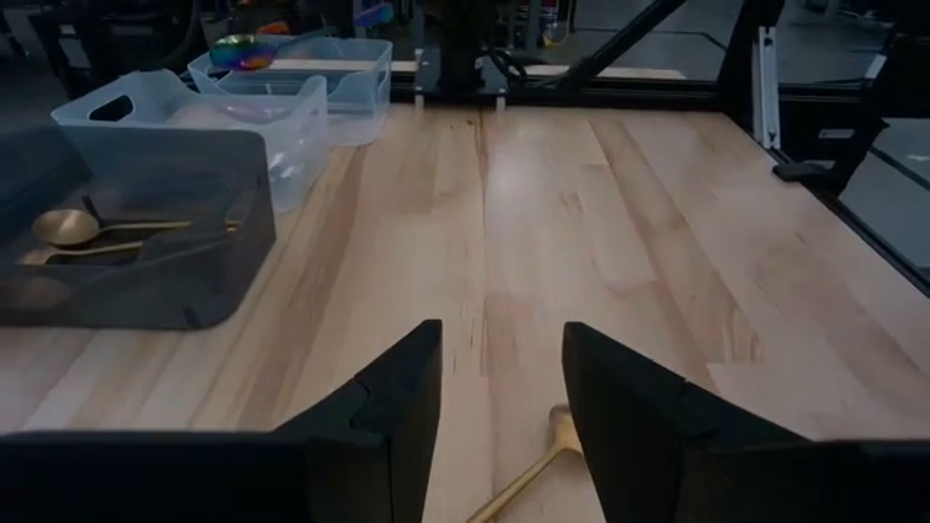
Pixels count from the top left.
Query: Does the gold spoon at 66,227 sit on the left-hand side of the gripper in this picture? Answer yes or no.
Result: Yes.
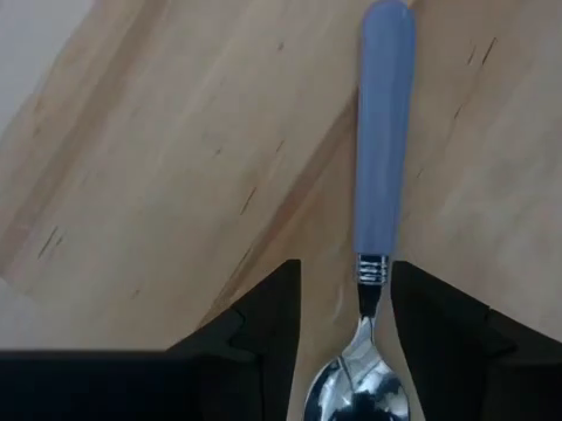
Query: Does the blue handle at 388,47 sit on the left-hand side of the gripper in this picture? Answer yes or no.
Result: No.
